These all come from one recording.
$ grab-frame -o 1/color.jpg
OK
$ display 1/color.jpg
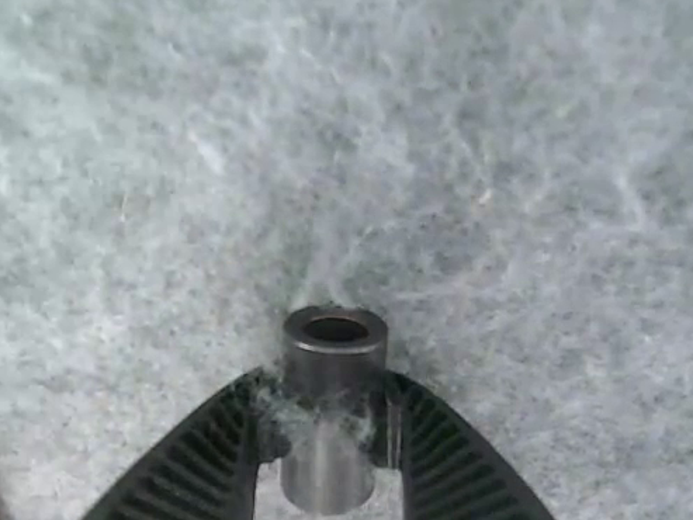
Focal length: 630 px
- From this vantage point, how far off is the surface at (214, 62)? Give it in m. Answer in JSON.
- {"result_m": 0.103}
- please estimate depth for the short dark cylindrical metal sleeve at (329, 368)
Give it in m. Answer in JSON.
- {"result_m": 0.100}
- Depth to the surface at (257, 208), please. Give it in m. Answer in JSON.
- {"result_m": 0.110}
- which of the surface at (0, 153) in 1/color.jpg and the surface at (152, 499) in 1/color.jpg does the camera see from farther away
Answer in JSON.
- {"result": "surface at (0, 153) in 1/color.jpg"}
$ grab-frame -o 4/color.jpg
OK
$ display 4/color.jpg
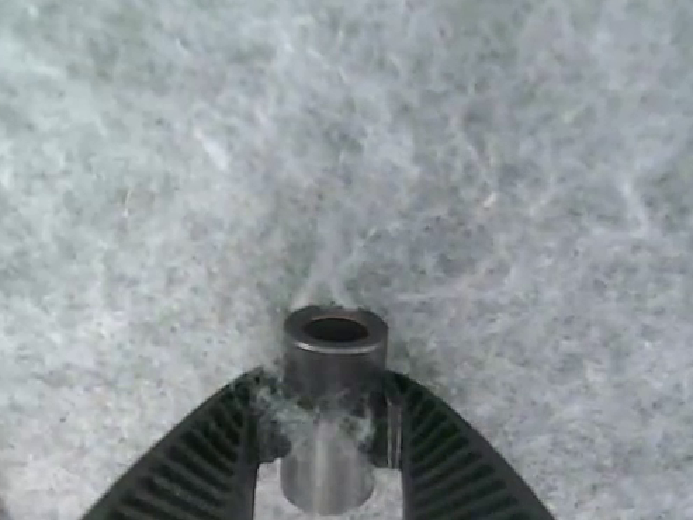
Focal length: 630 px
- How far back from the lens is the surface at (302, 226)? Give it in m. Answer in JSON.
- {"result_m": 0.111}
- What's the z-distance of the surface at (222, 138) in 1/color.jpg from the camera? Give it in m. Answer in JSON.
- {"result_m": 0.107}
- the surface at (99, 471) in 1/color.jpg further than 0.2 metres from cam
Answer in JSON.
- {"result": false}
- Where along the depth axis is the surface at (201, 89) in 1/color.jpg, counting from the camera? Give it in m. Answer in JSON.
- {"result_m": 0.105}
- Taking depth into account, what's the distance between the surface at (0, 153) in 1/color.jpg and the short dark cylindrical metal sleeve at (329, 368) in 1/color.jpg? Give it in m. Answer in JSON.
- {"result_m": 0.067}
